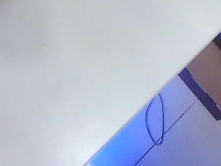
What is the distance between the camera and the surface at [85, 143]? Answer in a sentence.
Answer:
The depth is 27.2cm.
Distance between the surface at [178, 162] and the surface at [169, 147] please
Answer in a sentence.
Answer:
My estimate is 5.1cm.
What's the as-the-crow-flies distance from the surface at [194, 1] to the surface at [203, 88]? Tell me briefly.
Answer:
Looks like 85.4cm.
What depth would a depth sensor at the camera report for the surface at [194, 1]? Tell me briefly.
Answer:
Somewhere near 34.5cm.
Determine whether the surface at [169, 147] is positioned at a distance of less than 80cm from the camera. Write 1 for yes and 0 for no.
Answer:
0
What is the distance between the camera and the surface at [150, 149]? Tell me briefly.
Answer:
About 110.2cm from the camera.
